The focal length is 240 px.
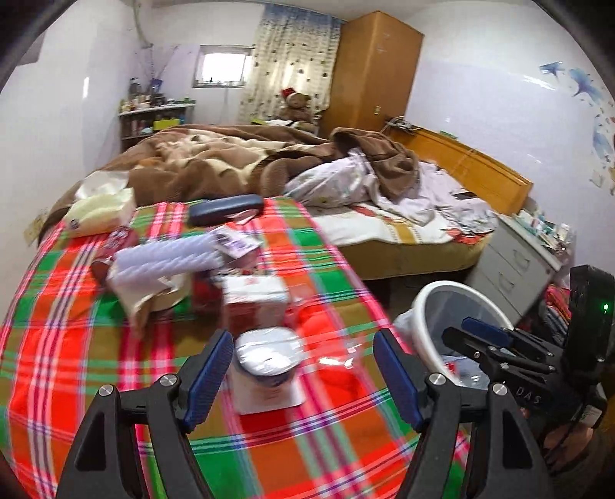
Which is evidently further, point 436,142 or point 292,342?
point 436,142

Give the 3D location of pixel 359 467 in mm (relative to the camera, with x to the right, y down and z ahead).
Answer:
(45, 166, 143)

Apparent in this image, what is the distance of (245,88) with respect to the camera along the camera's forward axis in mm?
1844

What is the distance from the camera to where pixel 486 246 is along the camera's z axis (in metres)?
0.881

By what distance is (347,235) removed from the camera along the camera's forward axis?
67.5 cm

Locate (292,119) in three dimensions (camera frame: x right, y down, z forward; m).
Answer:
(-0.132, -1.578, 2.127)

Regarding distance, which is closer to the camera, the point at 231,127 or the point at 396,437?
the point at 396,437

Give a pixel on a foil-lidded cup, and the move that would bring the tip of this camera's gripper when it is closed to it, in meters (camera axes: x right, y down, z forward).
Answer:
(265, 369), offset (-0.027, 0.034, 0.020)

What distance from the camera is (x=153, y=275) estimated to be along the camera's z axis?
0.599 feet

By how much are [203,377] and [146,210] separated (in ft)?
1.417

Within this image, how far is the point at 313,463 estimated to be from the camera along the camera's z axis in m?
0.143

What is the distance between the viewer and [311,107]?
7.008ft

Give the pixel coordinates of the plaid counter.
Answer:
(77, 346)

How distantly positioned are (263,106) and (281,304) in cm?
257.8

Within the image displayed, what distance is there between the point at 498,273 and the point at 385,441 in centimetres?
107.2

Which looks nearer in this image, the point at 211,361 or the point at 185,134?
the point at 211,361

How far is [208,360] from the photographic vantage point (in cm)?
8.4

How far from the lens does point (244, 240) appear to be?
0.297m

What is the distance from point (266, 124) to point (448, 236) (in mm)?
1964
